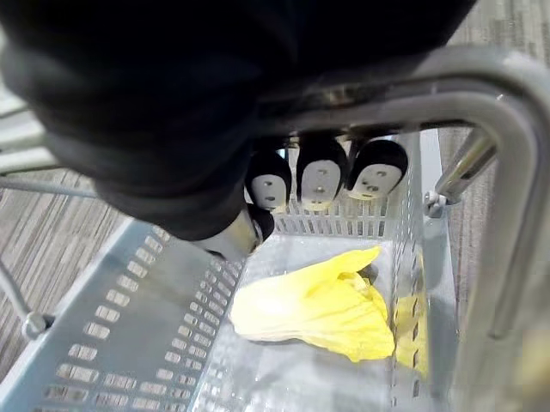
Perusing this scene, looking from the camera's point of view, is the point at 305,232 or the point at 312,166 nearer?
the point at 312,166

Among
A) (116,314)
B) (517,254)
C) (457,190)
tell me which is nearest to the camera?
(517,254)

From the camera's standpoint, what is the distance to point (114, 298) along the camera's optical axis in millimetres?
213

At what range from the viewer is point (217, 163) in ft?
0.211

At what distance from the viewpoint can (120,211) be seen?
7.1 centimetres

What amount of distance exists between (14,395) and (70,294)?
6.6 cm

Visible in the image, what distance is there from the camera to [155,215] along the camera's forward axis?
0.072 meters

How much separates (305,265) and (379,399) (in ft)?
0.549

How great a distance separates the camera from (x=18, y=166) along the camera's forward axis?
0.381 feet

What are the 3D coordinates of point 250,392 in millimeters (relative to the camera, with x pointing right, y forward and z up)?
(-20, 299, -204)

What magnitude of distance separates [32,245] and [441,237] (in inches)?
49.13

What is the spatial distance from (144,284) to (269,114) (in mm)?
225

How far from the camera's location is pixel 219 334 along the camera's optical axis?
1.129 ft

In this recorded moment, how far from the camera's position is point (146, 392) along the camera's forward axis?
0.258 metres

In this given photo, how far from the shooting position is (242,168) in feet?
0.241

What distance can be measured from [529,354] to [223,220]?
0.083 m

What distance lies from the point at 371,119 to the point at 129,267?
228mm

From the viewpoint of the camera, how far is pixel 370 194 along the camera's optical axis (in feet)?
0.344

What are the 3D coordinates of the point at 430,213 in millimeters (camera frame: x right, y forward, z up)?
(97, 156, 2)

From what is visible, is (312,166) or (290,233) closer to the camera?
(312,166)

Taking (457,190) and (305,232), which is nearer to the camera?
(457,190)

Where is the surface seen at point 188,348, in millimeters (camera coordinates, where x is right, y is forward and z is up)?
(-91, 298, -153)

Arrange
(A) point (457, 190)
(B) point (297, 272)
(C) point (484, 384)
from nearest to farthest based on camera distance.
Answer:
1. (C) point (484, 384)
2. (A) point (457, 190)
3. (B) point (297, 272)
